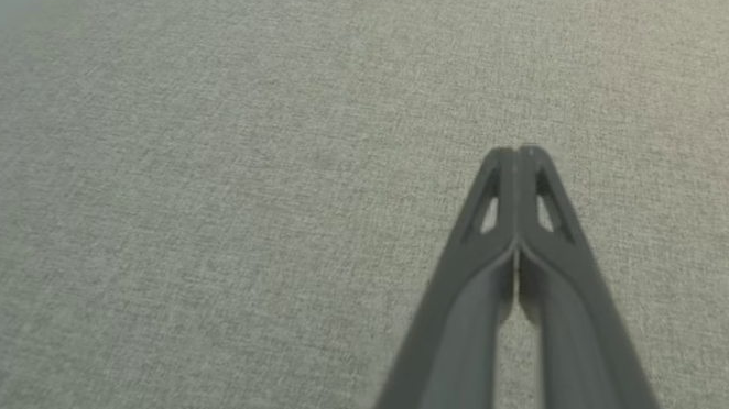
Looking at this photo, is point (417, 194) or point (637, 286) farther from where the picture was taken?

Point (417, 194), I'd say.

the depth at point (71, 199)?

21.6 centimetres from the camera.

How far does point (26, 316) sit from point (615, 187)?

I get 19.9 centimetres.

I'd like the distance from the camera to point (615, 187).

Roughly 19.4 centimetres.

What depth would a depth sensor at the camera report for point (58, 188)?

Estimated at 22.0 centimetres.

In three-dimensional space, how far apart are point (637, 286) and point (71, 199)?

Just about 20.0 centimetres.

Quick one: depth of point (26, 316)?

About 19.1 centimetres from the camera.

